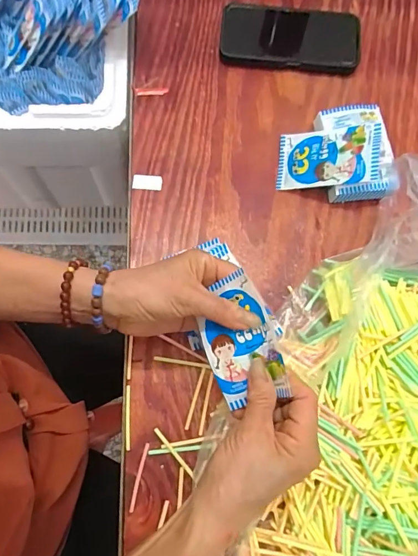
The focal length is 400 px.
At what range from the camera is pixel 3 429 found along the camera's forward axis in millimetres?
297

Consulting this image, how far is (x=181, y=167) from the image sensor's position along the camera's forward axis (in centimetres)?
46.4

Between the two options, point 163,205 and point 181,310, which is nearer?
point 181,310

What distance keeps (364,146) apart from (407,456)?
0.304 meters

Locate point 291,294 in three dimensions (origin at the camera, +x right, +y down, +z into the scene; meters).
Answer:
(0.085, 0.018, 0.419)

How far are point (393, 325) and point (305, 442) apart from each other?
17.9 cm

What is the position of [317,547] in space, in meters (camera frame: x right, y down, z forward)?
(0.093, 0.232, 0.329)

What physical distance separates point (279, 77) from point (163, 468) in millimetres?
466

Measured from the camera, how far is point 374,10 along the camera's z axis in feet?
1.788

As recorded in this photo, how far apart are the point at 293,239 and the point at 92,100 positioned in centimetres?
28.2

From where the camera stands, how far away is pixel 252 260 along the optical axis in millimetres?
437

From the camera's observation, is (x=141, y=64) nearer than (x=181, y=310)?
No

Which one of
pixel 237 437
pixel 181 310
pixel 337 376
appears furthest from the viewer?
pixel 337 376

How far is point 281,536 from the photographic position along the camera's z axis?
1.103 ft

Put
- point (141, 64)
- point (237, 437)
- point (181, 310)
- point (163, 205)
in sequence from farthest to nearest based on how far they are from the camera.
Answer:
point (141, 64)
point (163, 205)
point (181, 310)
point (237, 437)

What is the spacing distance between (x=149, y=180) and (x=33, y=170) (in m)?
0.202

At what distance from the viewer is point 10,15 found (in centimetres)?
51.9

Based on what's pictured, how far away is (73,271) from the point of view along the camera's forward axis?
312mm

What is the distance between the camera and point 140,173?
45.8cm

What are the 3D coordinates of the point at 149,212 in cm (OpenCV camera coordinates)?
(-6.7, -7.2, 44.6)

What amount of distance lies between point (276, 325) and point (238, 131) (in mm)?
238

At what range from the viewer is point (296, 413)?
284 millimetres
